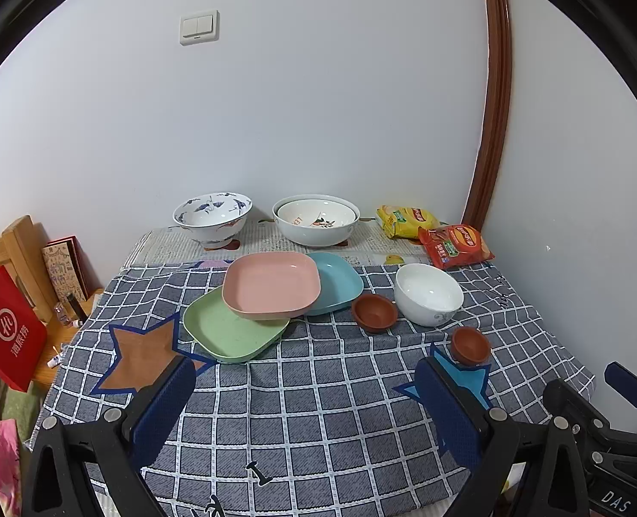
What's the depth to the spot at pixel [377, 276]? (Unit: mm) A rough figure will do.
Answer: roughly 502 mm
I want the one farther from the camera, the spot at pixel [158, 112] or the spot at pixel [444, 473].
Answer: the spot at pixel [158, 112]
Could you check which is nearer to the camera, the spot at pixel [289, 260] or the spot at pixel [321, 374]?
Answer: the spot at pixel [321, 374]
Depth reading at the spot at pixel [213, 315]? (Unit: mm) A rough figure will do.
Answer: roughly 384 mm
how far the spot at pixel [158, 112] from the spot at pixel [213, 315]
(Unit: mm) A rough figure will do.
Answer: roughly 513 mm
